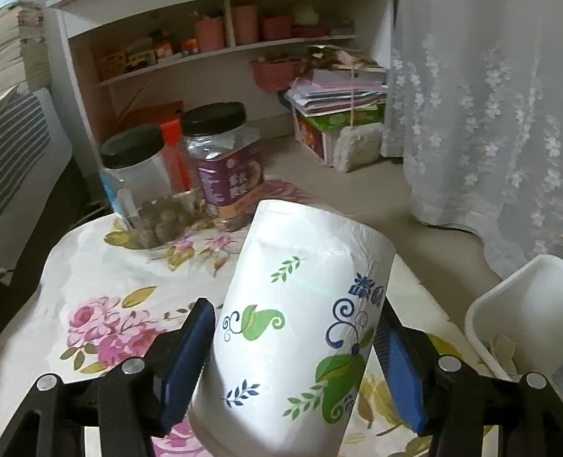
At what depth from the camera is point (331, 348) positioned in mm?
78

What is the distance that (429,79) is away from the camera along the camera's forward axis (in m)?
0.591

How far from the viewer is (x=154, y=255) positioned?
1.384 feet

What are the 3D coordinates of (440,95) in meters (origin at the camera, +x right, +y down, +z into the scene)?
(0.339, -0.286, 0.568)

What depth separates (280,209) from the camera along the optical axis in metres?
0.097

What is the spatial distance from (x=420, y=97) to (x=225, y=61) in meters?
0.771

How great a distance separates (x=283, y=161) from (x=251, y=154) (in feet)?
2.537

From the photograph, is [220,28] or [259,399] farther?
[220,28]

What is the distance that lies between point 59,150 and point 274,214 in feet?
3.617

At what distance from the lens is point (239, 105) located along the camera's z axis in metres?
0.409

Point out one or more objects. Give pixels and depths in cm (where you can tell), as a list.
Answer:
- table [105,312]: 34.7 cm
- white lace curtain [529,93]

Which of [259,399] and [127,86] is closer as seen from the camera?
[259,399]

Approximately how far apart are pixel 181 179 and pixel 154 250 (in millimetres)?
110

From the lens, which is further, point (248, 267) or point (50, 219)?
point (50, 219)

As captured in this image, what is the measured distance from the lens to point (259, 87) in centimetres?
118.6

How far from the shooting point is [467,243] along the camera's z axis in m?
0.711

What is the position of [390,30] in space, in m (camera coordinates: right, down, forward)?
(0.353, -0.650, 0.839)

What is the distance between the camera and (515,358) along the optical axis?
40.9 centimetres
